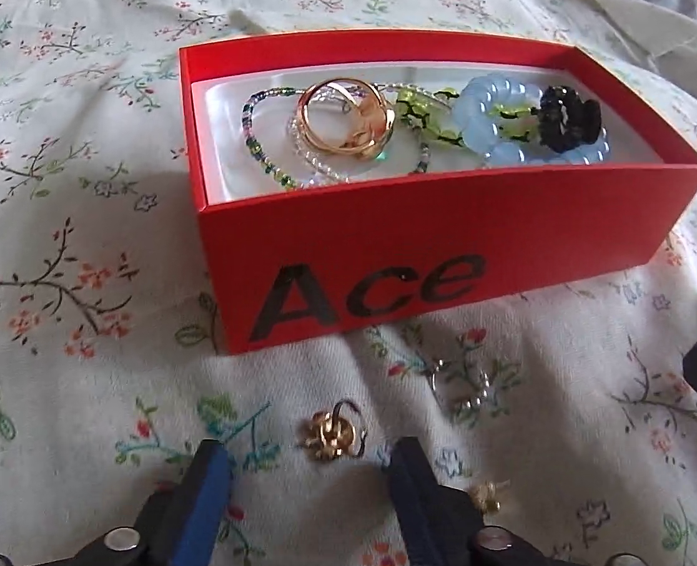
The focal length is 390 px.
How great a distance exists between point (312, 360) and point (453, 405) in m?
0.045

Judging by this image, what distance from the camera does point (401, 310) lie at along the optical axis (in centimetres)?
14.1

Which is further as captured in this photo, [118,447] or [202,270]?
[202,270]

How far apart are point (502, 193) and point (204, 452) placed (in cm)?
9.8

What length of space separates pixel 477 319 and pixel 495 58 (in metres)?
0.118

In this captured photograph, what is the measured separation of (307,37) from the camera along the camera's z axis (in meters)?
0.152

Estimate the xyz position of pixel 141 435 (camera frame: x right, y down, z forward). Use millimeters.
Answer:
(-56, 41, 111)

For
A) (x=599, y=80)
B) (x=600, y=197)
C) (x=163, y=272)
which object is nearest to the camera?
(x=600, y=197)

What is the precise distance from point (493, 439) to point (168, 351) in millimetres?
101

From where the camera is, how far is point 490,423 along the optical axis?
0.129 metres

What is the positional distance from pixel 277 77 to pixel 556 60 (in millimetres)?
132

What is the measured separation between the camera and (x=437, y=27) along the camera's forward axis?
0.356m

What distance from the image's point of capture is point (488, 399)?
133mm

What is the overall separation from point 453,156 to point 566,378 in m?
0.079

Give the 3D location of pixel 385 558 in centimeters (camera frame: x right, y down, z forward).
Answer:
(1.0, 6.9, 10.0)

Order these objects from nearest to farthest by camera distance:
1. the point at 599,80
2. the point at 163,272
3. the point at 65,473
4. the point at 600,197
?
the point at 65,473 < the point at 600,197 < the point at 163,272 < the point at 599,80

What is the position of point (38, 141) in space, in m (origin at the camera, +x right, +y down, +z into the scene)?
(-0.152, -0.075, 0.183)

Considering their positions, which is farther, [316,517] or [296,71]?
[296,71]

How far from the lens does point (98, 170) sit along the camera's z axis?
168 mm

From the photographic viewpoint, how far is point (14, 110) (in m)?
0.204

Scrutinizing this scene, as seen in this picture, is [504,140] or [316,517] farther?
[504,140]

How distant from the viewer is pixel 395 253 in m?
0.117

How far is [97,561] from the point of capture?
6.1 centimetres
